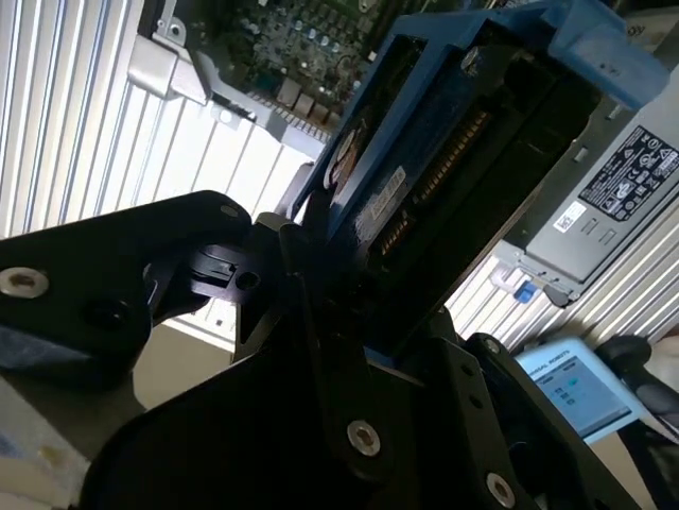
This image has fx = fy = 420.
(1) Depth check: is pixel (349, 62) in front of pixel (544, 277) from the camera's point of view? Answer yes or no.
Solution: No
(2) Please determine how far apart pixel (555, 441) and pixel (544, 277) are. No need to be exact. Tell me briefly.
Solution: Roughly 12in in a straight line.
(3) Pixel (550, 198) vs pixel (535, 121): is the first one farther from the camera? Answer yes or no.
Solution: Yes
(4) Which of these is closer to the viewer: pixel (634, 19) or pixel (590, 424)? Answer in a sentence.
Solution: It looks like pixel (634, 19) is nearer.
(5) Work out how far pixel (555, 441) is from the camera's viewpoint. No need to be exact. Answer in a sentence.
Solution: It's roughly 4in from the lens.
